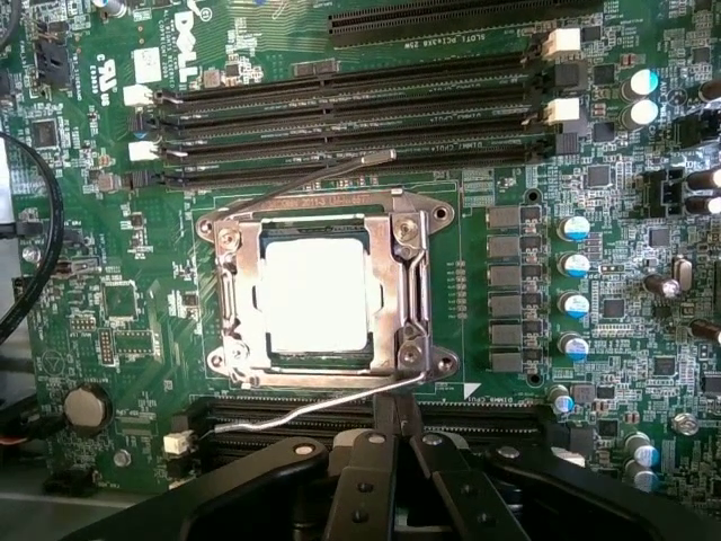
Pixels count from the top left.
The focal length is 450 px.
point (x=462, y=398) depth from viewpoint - 0.167 m
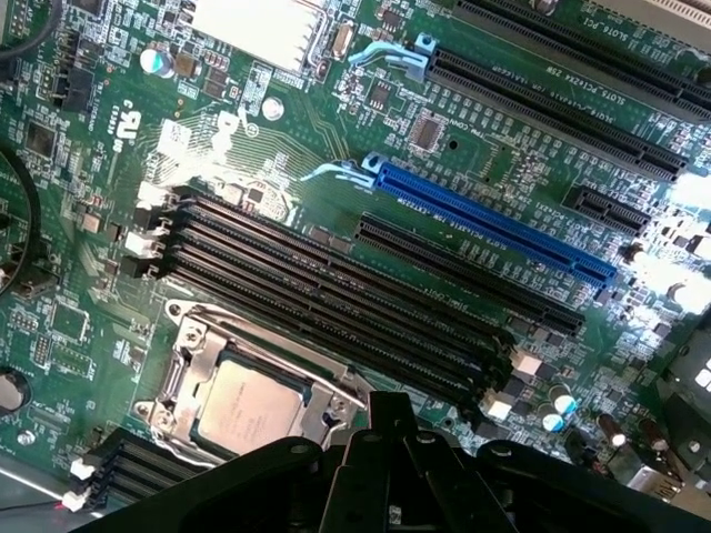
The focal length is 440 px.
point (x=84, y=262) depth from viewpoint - 0.186 m
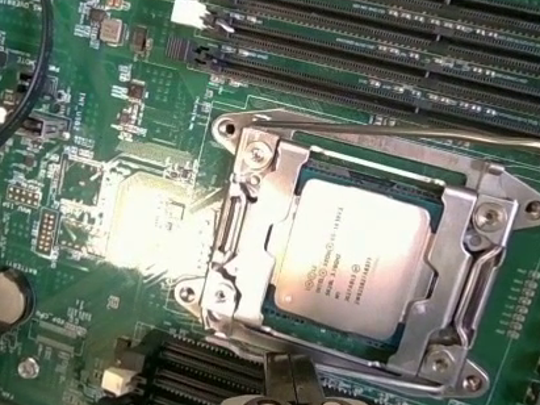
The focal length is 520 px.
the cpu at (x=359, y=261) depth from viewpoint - 0.153 m
